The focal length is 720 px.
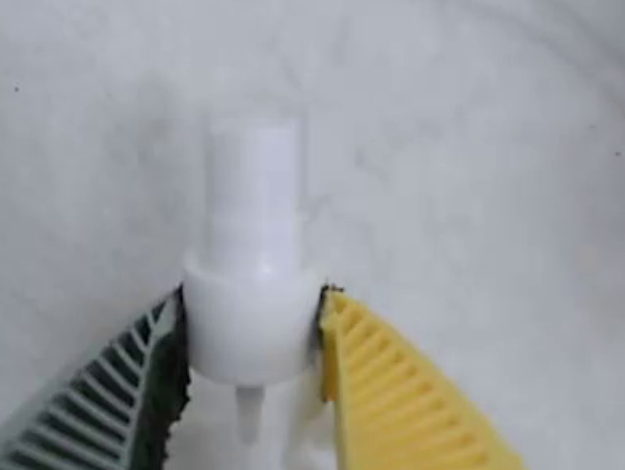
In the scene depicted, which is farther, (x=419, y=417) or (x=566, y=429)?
(x=566, y=429)

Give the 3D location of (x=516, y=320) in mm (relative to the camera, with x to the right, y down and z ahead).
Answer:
(44, 18, 160)

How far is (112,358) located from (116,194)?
0.075 metres

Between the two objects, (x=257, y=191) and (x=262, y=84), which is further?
(x=262, y=84)

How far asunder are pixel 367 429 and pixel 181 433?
0.078 metres

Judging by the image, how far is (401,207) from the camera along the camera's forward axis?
16.8 centimetres

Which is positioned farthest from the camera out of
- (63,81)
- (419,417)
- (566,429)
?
(63,81)

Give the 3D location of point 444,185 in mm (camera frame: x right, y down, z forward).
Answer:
(30, -11, 168)

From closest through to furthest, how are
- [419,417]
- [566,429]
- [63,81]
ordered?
[419,417], [566,429], [63,81]

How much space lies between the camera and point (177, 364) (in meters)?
0.118

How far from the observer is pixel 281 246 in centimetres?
12.0

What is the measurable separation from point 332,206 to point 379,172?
1.3cm

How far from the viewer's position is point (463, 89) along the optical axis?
0.172 m

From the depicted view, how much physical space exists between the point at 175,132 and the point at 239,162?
0.224 ft

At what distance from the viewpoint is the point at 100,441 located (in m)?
0.093

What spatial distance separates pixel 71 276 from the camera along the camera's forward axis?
177 mm

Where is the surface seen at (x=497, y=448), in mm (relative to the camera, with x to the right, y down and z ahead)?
(23, 27, 95)

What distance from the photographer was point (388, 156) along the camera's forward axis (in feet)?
0.561

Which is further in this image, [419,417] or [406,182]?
[406,182]

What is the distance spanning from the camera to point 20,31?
194 mm

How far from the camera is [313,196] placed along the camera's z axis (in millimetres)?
172

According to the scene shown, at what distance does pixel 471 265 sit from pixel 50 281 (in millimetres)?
101

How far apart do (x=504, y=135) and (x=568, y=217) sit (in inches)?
0.91
